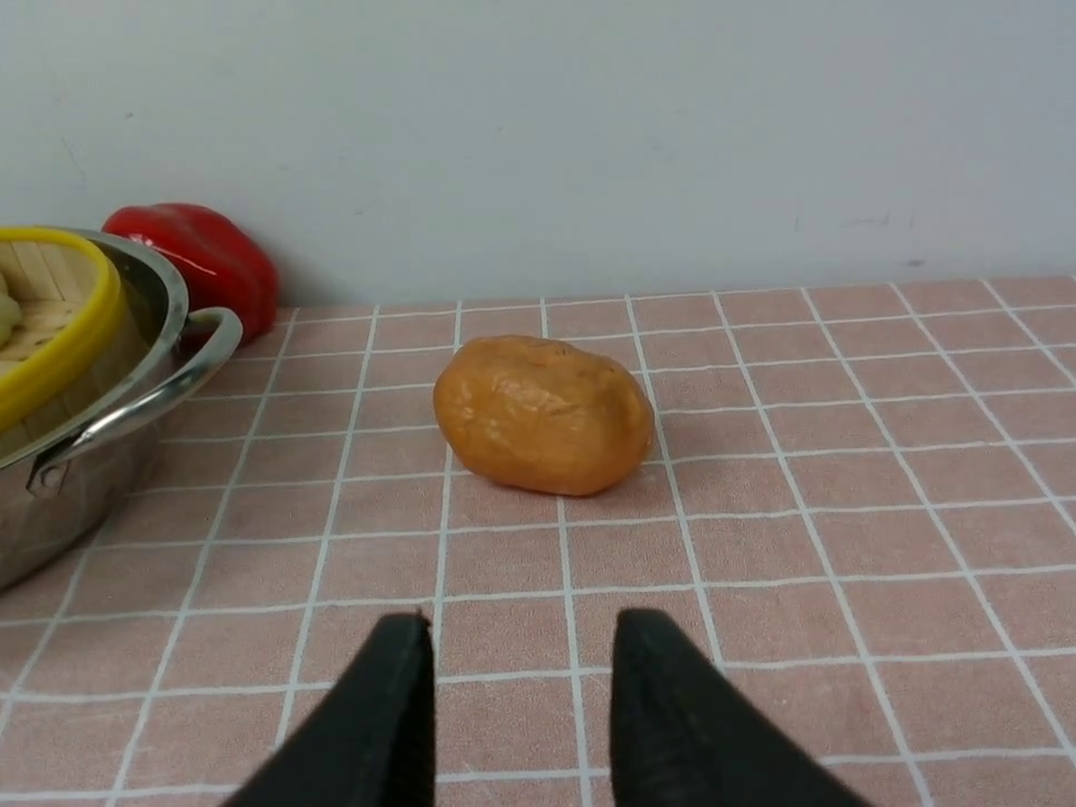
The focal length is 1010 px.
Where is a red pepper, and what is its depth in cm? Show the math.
Pixel: (226, 270)
Endpoints: (144, 206), (274, 319)
Apparent span = √((274 − 144)² + (319 − 206)²) = 172 px
True span ≈ 8.7 cm
Distance from the camera = focal length × true span / apparent span = 1010 × 8.7 / 172 = 51.1 cm
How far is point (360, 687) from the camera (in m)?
0.097
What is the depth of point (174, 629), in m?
0.371
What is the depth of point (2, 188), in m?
0.561
